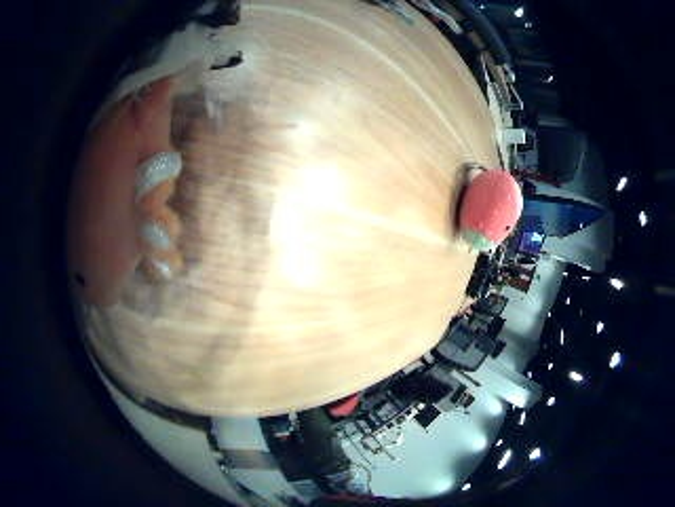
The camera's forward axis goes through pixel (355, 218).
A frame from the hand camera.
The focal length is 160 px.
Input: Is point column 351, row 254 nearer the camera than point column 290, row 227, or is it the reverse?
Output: point column 290, row 227
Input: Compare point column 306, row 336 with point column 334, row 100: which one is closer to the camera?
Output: point column 334, row 100
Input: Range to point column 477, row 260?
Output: roughly 20.9in
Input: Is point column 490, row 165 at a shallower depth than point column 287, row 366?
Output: no
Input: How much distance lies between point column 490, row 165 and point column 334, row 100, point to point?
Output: roughly 16.9in
